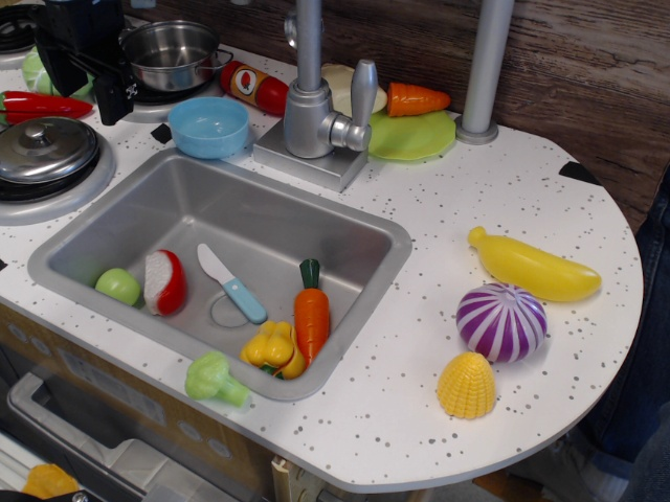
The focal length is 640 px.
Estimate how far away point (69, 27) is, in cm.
44.9
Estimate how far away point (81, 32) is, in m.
0.456
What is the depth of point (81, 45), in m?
0.462
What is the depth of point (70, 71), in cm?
52.1
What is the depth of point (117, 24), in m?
0.481
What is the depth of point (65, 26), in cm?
45.1
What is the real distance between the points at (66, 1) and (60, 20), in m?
0.027
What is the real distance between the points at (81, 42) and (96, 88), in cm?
3.4
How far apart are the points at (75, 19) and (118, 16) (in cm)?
4.0
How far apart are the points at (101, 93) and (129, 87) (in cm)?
2.3
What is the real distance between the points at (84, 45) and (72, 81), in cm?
7.3
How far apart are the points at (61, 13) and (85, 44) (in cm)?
2.8
